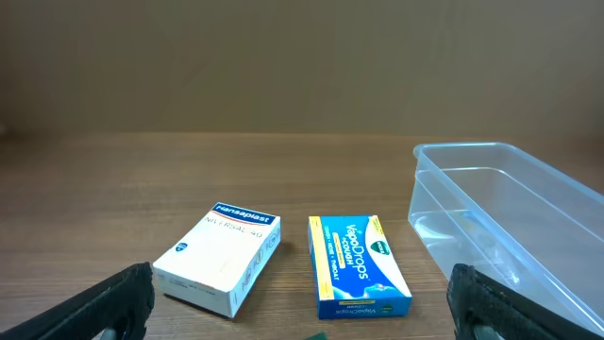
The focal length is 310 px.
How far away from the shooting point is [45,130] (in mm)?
602

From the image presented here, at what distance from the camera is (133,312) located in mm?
85

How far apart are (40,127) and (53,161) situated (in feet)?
0.518

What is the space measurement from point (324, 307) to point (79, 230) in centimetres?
30.1

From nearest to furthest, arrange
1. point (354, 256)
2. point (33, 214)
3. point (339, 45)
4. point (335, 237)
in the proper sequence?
point (354, 256) → point (335, 237) → point (33, 214) → point (339, 45)

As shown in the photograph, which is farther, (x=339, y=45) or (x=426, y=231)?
(x=339, y=45)

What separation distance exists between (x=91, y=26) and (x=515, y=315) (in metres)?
0.655

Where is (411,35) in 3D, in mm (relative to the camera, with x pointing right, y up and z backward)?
(187, 234, -526)

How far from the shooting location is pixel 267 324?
0.862ft

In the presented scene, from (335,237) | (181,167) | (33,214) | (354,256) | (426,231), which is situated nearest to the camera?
(354,256)

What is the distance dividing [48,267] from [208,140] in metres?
0.330

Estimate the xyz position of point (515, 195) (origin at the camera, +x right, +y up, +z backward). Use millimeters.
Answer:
(250, -29, -357)

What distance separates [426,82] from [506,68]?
148 mm

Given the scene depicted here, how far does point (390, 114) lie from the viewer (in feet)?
1.984

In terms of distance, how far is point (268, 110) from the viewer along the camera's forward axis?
596 mm

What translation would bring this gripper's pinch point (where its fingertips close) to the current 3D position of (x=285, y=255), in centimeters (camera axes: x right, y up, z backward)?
(-1.8, -5.9, -23.9)

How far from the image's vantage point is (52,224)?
367mm

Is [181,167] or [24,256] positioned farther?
[181,167]

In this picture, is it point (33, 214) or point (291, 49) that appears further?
point (291, 49)

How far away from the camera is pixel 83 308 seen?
66mm

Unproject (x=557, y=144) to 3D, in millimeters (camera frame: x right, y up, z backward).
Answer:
(525, 53, -625)

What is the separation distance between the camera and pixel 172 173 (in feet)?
1.577

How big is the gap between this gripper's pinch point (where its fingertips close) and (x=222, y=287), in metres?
0.175

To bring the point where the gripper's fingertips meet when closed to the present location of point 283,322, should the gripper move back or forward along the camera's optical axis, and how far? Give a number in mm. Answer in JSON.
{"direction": "forward", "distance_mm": 170}

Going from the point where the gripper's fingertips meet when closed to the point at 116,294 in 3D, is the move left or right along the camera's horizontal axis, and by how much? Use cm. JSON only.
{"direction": "left", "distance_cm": 4.6}

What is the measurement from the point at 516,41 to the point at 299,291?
56.9cm

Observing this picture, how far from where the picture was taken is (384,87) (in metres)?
0.575
